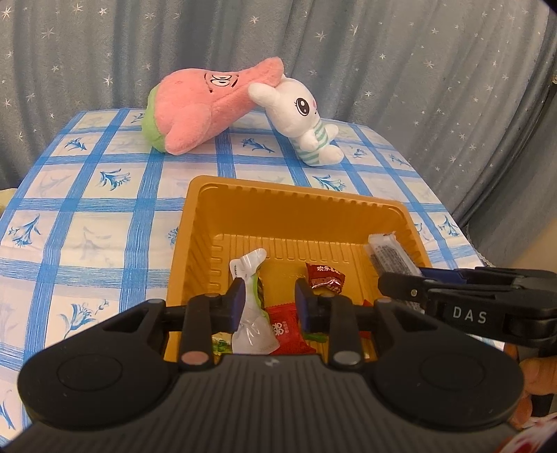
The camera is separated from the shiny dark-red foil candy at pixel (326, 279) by 27.2 centimetres.
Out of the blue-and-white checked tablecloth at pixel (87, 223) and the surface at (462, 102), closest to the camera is the blue-and-white checked tablecloth at pixel (87, 223).
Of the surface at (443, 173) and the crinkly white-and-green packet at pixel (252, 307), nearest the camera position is the crinkly white-and-green packet at pixel (252, 307).
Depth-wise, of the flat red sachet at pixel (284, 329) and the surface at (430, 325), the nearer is the surface at (430, 325).
